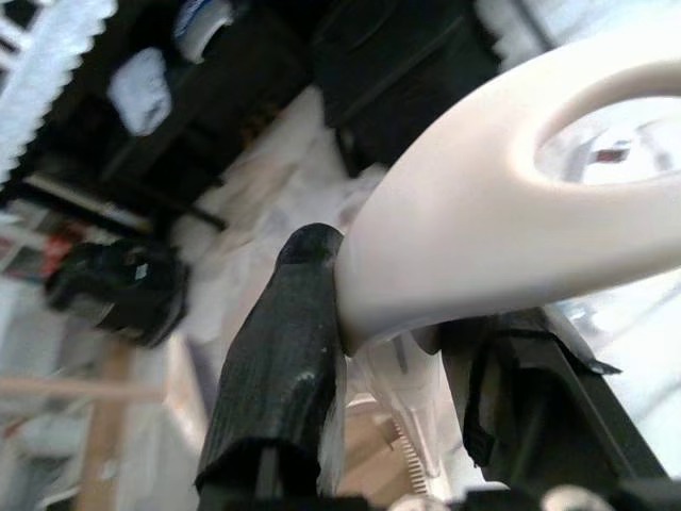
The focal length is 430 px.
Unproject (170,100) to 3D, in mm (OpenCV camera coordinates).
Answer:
(-445, -390, 1110)

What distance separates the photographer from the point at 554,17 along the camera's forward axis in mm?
927

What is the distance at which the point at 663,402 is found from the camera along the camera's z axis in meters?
0.585

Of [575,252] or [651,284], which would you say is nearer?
[575,252]

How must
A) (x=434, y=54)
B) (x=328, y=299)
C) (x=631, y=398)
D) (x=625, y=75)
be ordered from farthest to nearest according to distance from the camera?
(x=434, y=54) > (x=631, y=398) > (x=625, y=75) > (x=328, y=299)

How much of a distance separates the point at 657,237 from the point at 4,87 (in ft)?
4.878

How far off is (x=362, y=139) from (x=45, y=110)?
2.885ft

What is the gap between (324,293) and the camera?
0.212 ft

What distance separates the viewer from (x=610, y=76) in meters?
0.084

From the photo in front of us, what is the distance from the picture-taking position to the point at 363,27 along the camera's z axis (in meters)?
0.976

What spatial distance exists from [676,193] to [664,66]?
0.033 meters

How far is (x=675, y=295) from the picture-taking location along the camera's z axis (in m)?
0.618

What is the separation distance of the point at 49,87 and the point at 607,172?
130.4cm

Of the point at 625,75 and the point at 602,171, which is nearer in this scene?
the point at 625,75

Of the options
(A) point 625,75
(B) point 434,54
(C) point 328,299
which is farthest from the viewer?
(B) point 434,54

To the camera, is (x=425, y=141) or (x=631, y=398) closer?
(x=425, y=141)

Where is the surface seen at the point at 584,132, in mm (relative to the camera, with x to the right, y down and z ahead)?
(450, -219, 791)

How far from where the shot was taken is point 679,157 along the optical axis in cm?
67.6

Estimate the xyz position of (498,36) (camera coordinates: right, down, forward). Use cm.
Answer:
(37.1, -50.5, 100.9)

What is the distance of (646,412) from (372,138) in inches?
27.50

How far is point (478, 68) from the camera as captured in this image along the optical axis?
0.898 metres

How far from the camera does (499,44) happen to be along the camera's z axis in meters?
0.999

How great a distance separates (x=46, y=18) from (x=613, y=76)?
4.351ft
